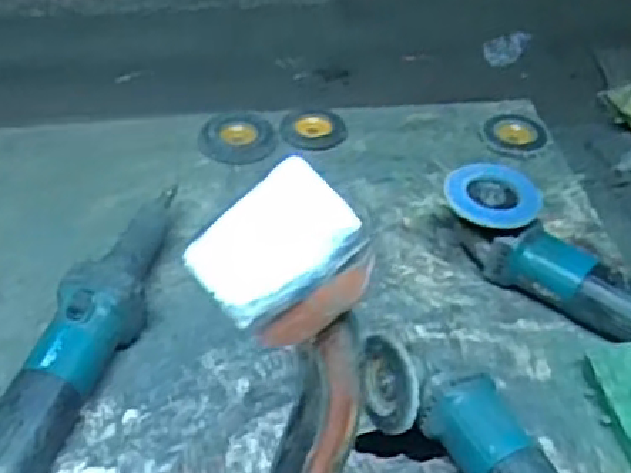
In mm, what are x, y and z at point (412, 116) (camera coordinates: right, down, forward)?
(126, -157, 1151)

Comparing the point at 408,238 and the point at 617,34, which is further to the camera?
the point at 617,34

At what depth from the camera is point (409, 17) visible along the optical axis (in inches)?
93.34

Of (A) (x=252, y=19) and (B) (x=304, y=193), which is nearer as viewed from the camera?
(B) (x=304, y=193)

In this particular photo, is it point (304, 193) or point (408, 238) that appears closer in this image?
point (304, 193)

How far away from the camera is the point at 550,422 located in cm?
82.2

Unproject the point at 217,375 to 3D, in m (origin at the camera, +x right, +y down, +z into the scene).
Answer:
(-0.093, 0.132, 0.836)

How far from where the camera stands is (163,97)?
6.934ft

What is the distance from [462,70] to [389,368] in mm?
1534

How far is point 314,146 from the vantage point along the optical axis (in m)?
1.095

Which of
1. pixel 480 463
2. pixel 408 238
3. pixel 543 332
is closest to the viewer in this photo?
pixel 480 463

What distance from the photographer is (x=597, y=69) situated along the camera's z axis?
6.993 ft

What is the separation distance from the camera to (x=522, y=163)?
1.074 metres

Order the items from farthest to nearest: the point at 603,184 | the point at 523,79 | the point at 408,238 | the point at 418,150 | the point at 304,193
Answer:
the point at 523,79 → the point at 603,184 → the point at 418,150 → the point at 408,238 → the point at 304,193

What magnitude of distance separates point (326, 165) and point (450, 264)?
0.210 m

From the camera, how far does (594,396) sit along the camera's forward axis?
0.829 m

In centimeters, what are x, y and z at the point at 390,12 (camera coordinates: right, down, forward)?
(20.2, -59.9, 236.2)

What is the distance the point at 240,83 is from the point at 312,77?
17.5 centimetres

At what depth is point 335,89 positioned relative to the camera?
2.085 metres

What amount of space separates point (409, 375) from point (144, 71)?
1.528 metres

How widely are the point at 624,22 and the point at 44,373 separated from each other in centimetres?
194.8

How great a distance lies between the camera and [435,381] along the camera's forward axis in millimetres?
778

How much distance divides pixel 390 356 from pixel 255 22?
1623mm
